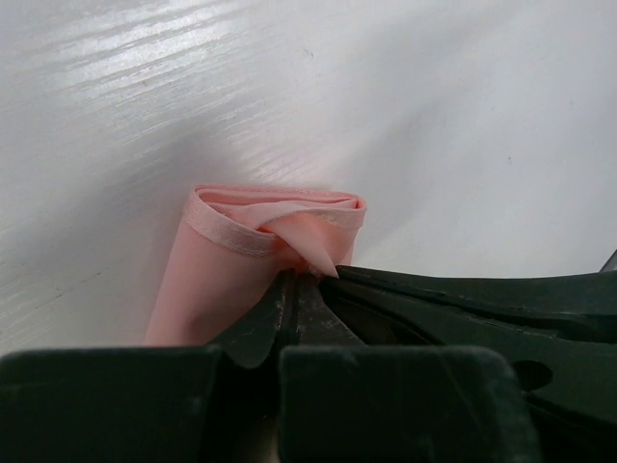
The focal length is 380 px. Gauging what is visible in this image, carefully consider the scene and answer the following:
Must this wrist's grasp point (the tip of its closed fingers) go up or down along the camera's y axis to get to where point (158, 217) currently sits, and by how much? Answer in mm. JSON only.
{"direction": "up", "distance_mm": 23}

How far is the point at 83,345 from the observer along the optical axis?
12.1 cm

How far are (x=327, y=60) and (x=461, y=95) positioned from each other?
0.095m

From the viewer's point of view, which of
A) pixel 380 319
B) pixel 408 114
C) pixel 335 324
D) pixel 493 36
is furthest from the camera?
pixel 493 36

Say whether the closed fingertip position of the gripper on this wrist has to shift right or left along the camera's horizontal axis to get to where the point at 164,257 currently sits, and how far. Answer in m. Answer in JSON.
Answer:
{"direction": "left", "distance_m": 0.045}

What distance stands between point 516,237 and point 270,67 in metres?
0.243

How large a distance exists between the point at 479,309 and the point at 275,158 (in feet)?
0.294

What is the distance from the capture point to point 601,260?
45.7 cm

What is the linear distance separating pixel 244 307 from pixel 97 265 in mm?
49

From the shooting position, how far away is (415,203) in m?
0.206

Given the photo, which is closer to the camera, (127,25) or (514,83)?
(127,25)

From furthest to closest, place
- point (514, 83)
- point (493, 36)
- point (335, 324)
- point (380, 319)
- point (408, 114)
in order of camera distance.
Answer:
point (514, 83), point (493, 36), point (408, 114), point (380, 319), point (335, 324)

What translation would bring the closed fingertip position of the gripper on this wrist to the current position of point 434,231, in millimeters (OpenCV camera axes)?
(79, -20, 73)

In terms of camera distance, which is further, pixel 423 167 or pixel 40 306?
pixel 423 167

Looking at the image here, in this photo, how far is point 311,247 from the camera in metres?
0.132

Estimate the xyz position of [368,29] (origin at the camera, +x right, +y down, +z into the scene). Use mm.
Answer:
(24, -86, 156)

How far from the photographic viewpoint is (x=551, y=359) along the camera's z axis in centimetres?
7.7

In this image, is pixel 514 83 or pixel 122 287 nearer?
pixel 122 287

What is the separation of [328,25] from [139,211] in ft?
0.324

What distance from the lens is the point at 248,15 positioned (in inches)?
4.92

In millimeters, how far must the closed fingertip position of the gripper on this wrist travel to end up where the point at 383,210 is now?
67

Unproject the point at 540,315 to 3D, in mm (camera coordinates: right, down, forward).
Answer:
(54, 18, 88)

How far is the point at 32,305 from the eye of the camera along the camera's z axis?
0.359 ft

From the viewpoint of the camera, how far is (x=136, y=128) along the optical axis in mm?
114

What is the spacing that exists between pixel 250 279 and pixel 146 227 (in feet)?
0.125

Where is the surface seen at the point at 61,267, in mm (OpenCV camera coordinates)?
(-75, 9, 111)

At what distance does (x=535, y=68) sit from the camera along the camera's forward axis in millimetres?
245
